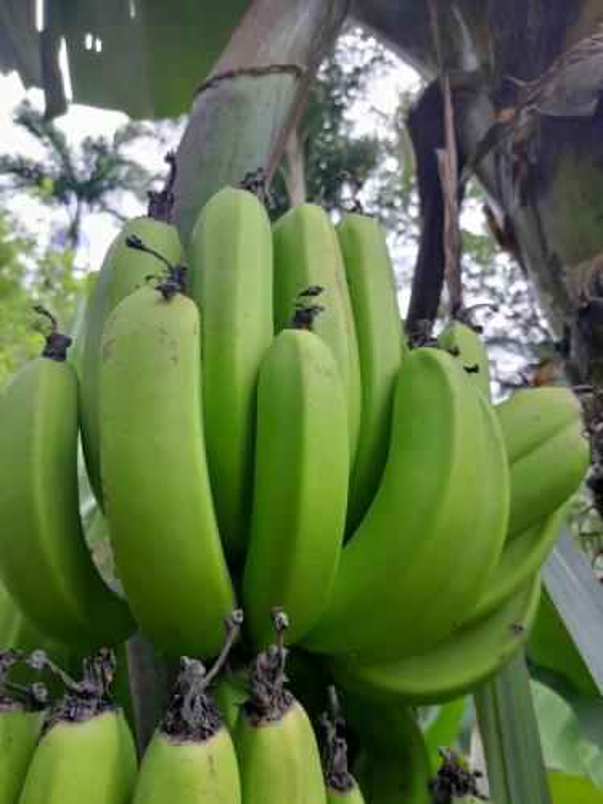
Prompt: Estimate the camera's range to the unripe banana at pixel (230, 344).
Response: 51.2 centimetres

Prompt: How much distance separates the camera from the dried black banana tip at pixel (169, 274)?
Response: 52.1 centimetres

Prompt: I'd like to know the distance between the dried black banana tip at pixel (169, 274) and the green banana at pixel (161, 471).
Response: 10.2 centimetres

